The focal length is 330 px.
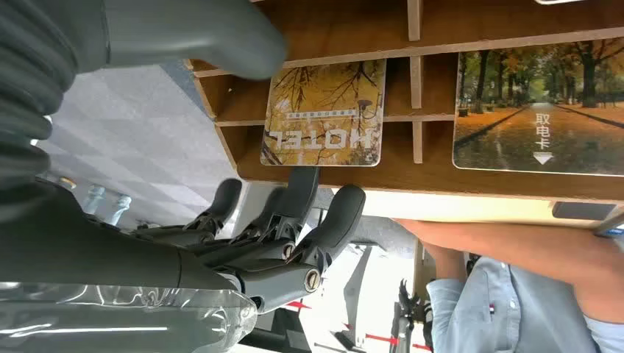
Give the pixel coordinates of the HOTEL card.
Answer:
(324, 114)

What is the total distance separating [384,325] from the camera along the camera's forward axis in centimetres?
137.1

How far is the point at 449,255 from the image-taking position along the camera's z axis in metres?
0.572

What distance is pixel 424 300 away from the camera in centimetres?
103.2
